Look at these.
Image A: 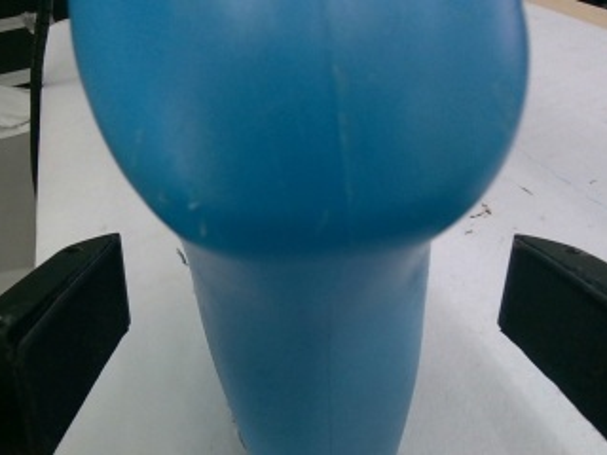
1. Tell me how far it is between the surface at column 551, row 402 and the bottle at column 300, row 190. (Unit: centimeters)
17.5 cm
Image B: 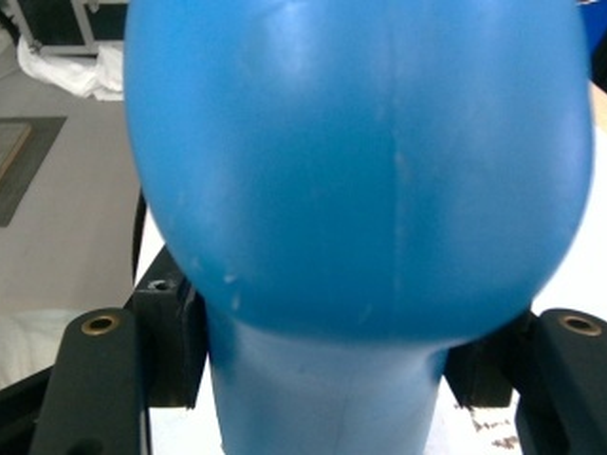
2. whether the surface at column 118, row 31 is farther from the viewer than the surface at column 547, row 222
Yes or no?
yes
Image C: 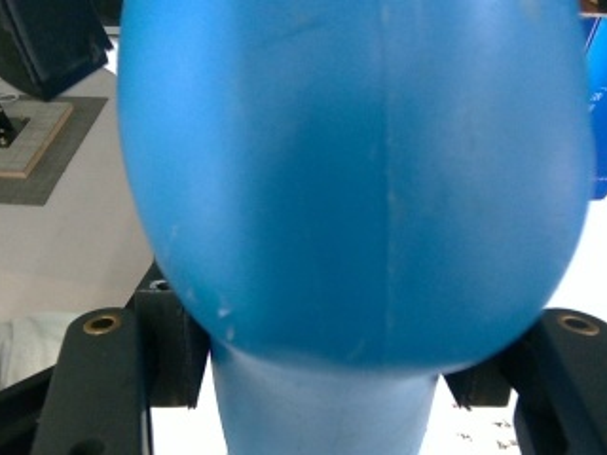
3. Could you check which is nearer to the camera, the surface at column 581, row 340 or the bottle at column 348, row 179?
the bottle at column 348, row 179
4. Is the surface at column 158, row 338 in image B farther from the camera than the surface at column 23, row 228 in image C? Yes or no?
no
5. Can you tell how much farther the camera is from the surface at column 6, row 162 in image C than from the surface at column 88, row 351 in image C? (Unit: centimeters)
123.7 cm
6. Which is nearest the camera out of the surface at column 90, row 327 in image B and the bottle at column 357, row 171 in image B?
the bottle at column 357, row 171 in image B
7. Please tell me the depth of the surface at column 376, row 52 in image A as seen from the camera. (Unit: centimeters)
3.4 cm
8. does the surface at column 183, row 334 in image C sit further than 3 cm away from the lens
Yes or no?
yes
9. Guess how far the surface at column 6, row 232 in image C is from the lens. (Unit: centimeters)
115.2 cm
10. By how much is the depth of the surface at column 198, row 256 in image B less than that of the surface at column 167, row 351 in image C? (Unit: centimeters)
2.4 cm
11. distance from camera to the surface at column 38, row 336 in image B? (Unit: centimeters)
40.1 cm
